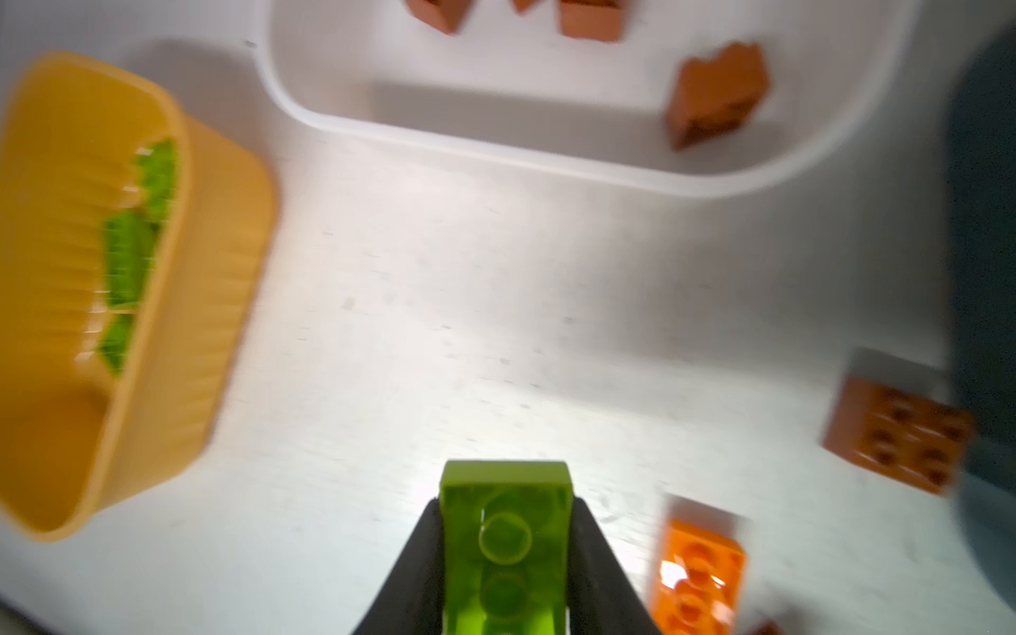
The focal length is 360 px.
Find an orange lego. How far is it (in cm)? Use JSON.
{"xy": [901, 435], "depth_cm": 13.5}
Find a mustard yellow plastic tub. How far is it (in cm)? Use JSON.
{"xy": [97, 120], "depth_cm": 24.1}
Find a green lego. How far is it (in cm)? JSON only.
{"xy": [506, 501], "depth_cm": 8.1}
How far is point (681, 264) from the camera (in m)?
0.175
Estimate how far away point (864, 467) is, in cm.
13.9
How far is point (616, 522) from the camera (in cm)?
18.0
